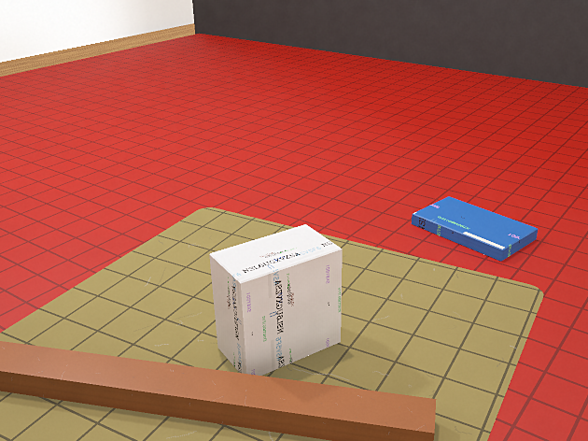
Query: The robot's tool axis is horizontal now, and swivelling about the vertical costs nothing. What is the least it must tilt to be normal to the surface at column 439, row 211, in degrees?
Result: 90
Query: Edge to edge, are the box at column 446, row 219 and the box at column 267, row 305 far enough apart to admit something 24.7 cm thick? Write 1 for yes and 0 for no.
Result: 0
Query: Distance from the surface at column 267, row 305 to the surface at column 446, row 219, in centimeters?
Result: 23.8
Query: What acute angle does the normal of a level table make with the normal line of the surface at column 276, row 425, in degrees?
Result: 90
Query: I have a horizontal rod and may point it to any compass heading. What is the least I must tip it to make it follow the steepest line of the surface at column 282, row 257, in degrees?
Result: 0
